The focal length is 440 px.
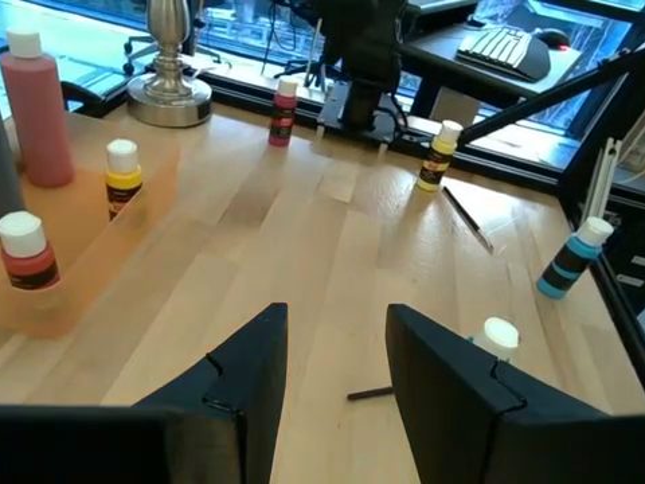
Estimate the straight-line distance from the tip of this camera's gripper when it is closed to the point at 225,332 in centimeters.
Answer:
29.3

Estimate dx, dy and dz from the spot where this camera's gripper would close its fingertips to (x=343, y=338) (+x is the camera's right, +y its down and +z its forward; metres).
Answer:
(0.016, 0.070, 0.298)

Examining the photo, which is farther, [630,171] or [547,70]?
[630,171]

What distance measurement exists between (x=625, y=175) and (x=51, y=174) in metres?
3.545

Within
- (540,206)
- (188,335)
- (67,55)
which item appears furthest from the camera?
(67,55)

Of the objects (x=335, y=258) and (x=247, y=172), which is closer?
(x=335, y=258)

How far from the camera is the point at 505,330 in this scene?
32.0cm

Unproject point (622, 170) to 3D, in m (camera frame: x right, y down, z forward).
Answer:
(2.108, -0.505, 3.175)

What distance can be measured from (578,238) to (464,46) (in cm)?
71.4

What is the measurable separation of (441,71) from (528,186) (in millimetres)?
406

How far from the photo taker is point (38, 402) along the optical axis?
29.8cm

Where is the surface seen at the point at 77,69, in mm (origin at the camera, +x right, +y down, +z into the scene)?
(-1499, -1056, 2561)

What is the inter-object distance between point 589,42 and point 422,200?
334.4cm

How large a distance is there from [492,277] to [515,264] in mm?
54

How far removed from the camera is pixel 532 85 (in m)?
0.954

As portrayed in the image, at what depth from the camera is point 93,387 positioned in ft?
1.035

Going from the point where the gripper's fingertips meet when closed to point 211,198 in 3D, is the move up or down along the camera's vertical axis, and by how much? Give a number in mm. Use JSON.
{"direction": "up", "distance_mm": 74}

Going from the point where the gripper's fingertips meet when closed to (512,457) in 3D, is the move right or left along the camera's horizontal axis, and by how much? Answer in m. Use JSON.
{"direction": "right", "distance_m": 0.021}

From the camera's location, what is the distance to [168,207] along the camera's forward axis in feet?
1.627

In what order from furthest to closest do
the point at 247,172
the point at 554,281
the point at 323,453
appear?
the point at 247,172 > the point at 554,281 > the point at 323,453

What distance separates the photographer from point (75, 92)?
590mm

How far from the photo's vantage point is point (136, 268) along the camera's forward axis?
41.6 cm

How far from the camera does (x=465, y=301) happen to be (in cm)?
48.5

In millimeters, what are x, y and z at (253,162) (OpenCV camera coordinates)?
(-99, -113, 613)

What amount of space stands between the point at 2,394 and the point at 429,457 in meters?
0.338

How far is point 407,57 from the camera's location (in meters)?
1.024

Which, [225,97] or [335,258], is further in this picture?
[225,97]
